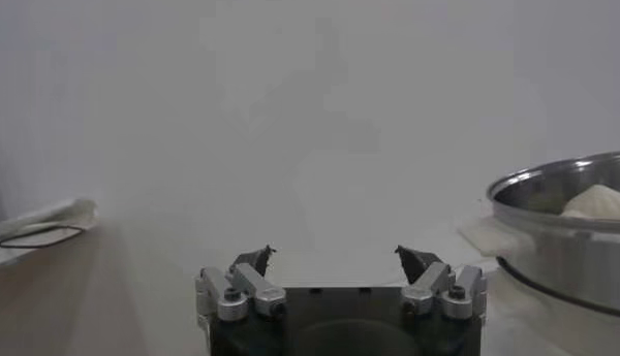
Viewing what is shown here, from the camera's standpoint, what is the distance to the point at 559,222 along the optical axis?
0.862 ft

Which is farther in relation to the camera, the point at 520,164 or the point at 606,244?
the point at 520,164

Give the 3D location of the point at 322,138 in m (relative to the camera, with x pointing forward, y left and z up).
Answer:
(0.672, -0.026, 0.077)

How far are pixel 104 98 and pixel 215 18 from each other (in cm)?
25.8

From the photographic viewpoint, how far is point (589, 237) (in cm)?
24.7

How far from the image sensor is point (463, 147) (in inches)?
26.94

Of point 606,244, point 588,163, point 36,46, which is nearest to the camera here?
point 606,244

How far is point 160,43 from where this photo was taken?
2.080 feet

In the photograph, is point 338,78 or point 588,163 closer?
point 588,163

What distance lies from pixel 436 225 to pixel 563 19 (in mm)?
476

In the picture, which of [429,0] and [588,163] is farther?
[429,0]

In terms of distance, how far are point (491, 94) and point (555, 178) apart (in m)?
0.299

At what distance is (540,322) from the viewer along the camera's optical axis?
304 millimetres

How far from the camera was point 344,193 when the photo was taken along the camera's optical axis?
690 mm

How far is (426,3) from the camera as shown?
0.638 meters

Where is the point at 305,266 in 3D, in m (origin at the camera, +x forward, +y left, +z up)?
(0.712, 0.009, -0.185)

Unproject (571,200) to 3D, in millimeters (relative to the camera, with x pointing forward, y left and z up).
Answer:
(401, -318, -28)

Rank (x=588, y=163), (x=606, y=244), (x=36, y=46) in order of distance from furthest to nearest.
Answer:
(x=36, y=46) → (x=588, y=163) → (x=606, y=244)

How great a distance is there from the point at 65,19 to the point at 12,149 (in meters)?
0.266

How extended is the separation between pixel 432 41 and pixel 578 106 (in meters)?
0.335

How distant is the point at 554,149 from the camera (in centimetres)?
69.1

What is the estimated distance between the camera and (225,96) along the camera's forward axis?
25.69 inches

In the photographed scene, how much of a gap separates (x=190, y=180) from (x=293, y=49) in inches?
12.75
